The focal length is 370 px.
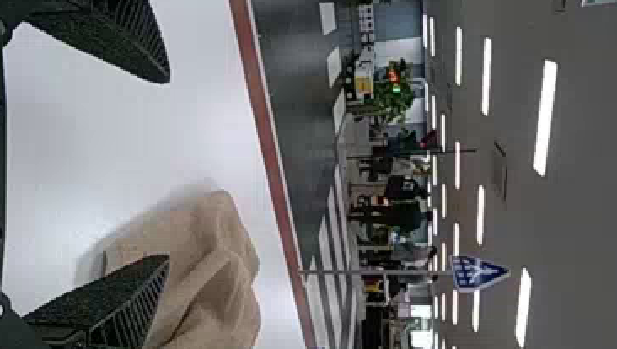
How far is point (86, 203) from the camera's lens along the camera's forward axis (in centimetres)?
27.8

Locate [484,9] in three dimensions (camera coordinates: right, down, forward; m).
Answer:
(2.899, -2.724, 5.896)

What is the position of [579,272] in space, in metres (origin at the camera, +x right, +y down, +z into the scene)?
(2.558, 0.926, 3.411)

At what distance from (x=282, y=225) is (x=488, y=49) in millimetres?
4634

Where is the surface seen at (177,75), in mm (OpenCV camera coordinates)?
(-147, -112, 408)

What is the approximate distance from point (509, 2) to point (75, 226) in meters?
5.801

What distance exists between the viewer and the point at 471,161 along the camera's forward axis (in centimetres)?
738.3

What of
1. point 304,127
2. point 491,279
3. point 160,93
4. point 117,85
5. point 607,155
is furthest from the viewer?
point 304,127

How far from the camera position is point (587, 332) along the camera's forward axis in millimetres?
3334

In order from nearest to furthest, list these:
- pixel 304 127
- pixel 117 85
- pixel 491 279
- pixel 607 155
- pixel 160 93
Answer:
pixel 117 85 < pixel 160 93 < pixel 607 155 < pixel 491 279 < pixel 304 127

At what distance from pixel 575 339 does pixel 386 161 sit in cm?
470.4

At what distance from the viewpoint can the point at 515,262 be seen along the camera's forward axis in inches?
201.86

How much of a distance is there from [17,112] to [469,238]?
334.76 inches

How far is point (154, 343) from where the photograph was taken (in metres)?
0.332

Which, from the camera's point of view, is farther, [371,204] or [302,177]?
[371,204]

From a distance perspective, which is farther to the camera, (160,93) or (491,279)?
(491,279)

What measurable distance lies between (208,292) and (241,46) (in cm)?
260.6

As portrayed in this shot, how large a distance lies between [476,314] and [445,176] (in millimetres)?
3472

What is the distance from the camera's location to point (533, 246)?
448.6 cm

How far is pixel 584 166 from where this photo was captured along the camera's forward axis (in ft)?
10.564

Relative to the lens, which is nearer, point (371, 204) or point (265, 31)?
point (265, 31)

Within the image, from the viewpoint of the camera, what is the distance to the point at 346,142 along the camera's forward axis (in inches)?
313.33

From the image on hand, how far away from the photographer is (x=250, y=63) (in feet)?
9.431
